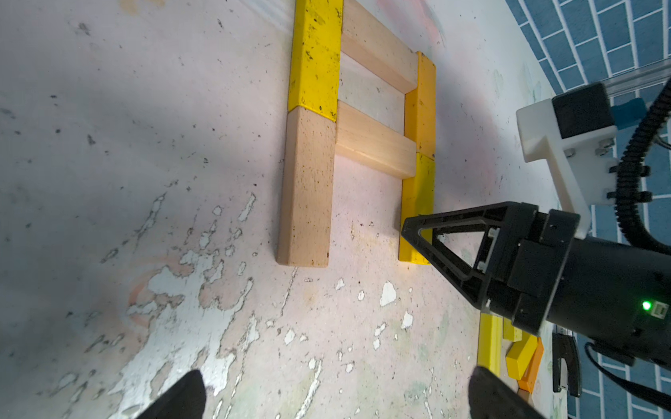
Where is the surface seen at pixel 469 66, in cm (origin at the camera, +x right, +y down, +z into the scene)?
(17.2, -17.2, 35.2)

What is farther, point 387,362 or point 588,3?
point 588,3

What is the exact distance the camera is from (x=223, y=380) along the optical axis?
13.5 cm

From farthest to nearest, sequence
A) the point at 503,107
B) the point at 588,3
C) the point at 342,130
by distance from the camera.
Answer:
the point at 588,3, the point at 503,107, the point at 342,130

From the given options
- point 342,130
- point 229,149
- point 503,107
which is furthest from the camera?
point 503,107

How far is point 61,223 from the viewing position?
10.3 cm

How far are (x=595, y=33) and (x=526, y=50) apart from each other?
0.535ft

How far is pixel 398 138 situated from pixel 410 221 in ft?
0.208

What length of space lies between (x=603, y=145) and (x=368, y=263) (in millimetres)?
161

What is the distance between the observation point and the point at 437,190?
0.918 ft

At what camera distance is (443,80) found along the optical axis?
1.005ft

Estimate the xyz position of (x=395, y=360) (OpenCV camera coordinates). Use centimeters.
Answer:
(5.0, 11.7, 21.9)

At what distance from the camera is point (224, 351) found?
0.136m

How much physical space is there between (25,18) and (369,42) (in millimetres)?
182

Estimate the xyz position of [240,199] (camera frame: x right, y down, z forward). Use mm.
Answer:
(-52, -5, 148)

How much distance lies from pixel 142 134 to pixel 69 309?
7.2 cm

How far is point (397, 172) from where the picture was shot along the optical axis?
0.225 m

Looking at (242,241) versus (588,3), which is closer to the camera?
(242,241)

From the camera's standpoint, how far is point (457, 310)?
291 mm

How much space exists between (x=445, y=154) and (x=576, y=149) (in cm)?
13.5

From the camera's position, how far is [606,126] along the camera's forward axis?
0.509ft

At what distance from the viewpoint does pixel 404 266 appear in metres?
0.235

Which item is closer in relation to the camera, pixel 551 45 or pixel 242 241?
pixel 242 241
